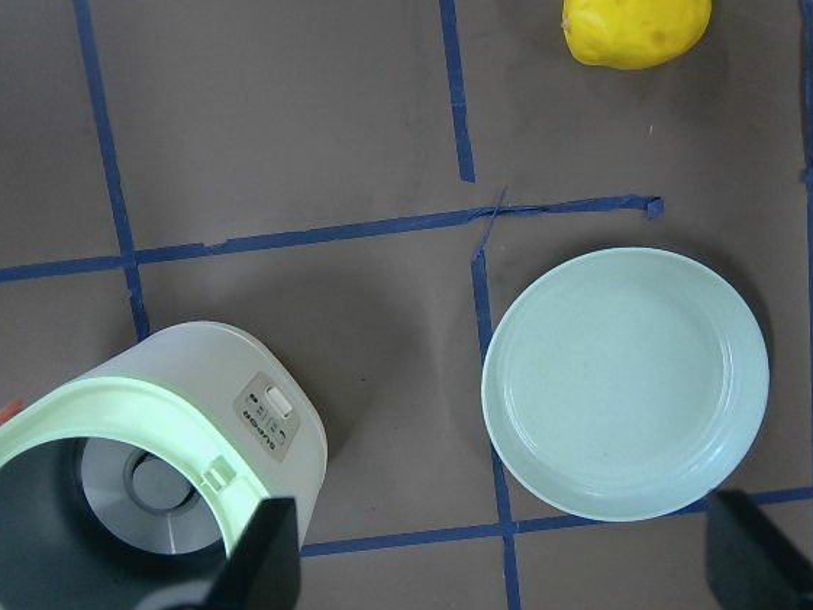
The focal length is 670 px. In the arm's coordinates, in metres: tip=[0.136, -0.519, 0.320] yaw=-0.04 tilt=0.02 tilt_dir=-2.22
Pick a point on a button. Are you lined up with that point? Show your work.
Button: pixel (276, 396)
Spot straight below the gripper: (470, 298)
Error right in the picture ≈ -0.121 m
Error up in the picture ≈ -0.046 m
Picture right, in the arm's axes = (cos(yaw), sin(yaw)) = (cos(-0.04), sin(-0.04)) = (0.999, -0.040)
Picture up, in the arm's axes = (-sin(yaw), cos(yaw)) = (0.040, 0.999)
Move = error right × picture right + error up × picture up = -0.121 × (0.999, -0.040) + (-0.046) × (0.040, 0.999) = (-0.123, -0.041) m
Goal = tip + move = (0.136, -0.519) + (-0.123, -0.041) = (0.013, -0.560) m
Distance to move = √((-0.123)² + (-0.041)²) = 0.130 m
Lined up (within 0.02 m)? 0.130 ≥ 0.02, so no
